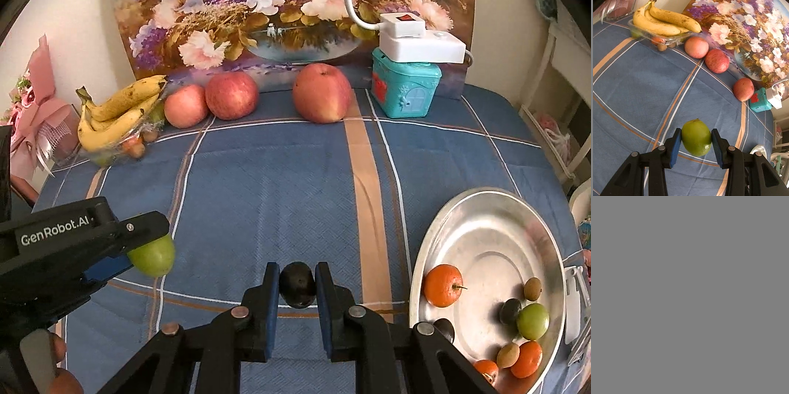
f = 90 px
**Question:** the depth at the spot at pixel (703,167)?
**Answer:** about 6.5 inches

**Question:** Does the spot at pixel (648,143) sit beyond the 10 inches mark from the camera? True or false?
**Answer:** false

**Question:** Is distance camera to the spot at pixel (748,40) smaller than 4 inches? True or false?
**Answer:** false

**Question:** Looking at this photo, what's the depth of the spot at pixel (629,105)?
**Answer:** about 5.9 inches

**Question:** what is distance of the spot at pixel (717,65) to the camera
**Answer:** about 10.0 inches

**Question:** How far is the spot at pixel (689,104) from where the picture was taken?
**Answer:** about 8.1 inches

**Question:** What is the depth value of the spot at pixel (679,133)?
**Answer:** about 4.2 inches

